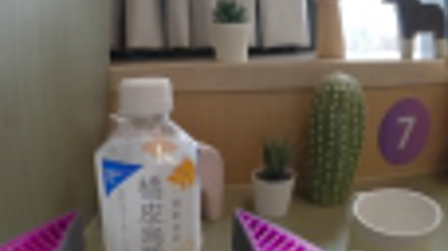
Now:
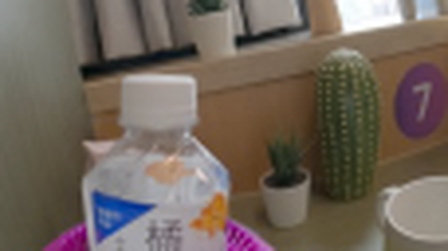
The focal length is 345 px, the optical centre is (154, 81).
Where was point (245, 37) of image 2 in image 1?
[257, 48]
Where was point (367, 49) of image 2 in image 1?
[362, 76]
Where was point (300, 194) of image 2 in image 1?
[285, 190]
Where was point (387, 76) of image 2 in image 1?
[376, 104]
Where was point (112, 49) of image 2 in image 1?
[134, 38]
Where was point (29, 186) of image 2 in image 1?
[59, 144]
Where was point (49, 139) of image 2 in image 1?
[79, 107]
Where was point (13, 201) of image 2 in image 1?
[46, 154]
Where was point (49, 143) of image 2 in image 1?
[78, 111]
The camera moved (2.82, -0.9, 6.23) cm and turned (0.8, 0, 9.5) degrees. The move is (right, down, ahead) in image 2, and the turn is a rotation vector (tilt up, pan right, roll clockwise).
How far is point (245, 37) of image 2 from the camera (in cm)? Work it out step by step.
Match in image 1: (257, 48)
Lens distortion: small
Corrected for the turn = (257, 48) rotated by (-0.8, 0, -9.5) degrees = (250, 36)
Disparity in x = 250 - 245 = 5 px, too small to triangulate
Depth by eye ≈ 73.1 cm
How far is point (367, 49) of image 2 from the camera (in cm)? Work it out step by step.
Match in image 1: (362, 76)
Lens distortion: too large to triangulate
Depth by eye ≈ 40.6 cm
